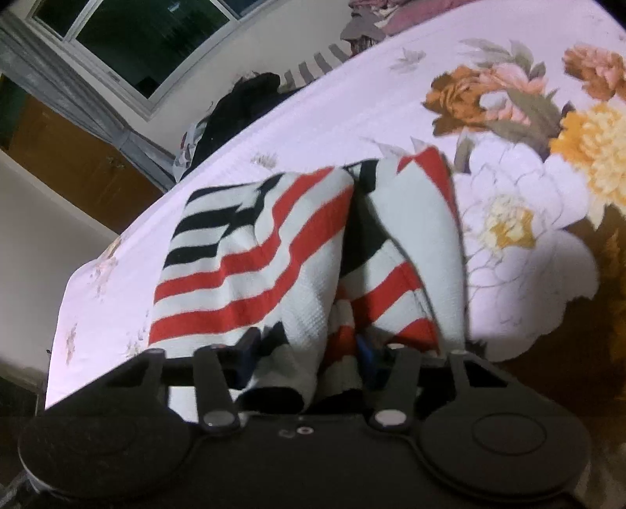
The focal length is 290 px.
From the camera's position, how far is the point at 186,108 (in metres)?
1.59

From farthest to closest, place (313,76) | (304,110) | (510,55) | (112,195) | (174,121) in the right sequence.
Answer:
(112,195) → (174,121) → (313,76) → (304,110) → (510,55)

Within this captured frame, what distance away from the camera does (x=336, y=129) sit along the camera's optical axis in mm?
296

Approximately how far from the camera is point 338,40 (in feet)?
4.21

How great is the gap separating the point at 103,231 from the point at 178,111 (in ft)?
4.95

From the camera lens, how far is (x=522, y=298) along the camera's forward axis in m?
0.12

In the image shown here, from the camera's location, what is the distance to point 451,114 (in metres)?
0.21

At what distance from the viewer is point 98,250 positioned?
2252 millimetres

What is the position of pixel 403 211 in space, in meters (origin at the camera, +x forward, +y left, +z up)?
(0.181, -0.062, 0.036)

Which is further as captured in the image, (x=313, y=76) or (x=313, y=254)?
(x=313, y=76)

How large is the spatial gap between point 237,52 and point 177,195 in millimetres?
1416

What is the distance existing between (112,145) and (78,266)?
113.3 cm

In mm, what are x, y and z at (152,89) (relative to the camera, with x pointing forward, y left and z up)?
(1493, 1039, 1184)

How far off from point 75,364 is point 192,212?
0.60m

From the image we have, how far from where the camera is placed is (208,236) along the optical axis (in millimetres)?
219

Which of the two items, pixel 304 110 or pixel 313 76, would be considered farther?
pixel 313 76

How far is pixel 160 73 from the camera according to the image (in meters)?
1.41
